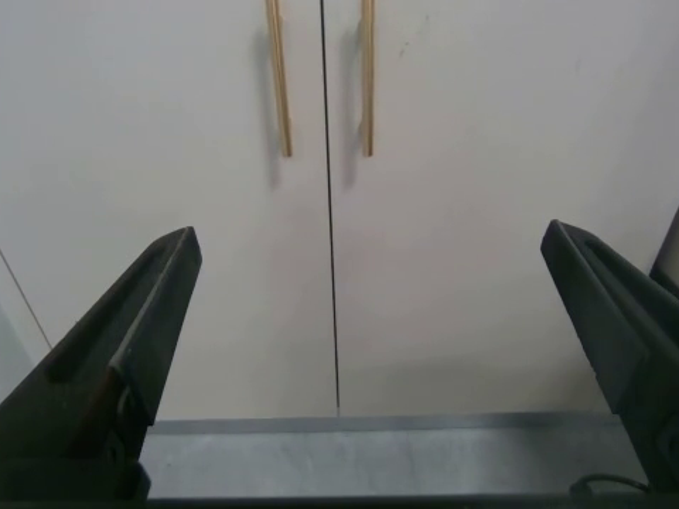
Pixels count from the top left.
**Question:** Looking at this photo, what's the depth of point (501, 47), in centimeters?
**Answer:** roughly 41.0 centimetres

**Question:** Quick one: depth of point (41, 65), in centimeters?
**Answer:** roughly 41.9 centimetres

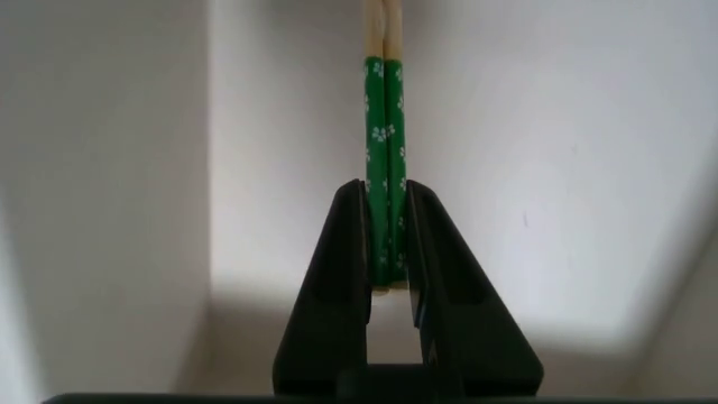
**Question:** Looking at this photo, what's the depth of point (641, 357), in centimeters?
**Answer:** roughly 26.7 centimetres

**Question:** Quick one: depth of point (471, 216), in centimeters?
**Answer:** roughly 23.3 centimetres

